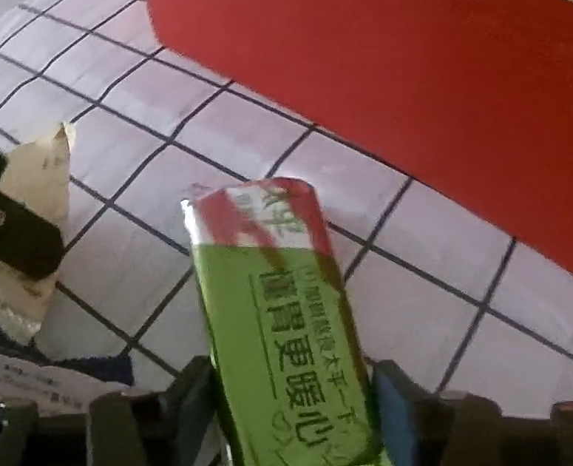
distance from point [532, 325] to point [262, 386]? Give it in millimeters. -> ~102 mm
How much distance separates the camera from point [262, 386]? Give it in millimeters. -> ~132 mm
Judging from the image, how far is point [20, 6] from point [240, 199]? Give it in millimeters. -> ~245 mm
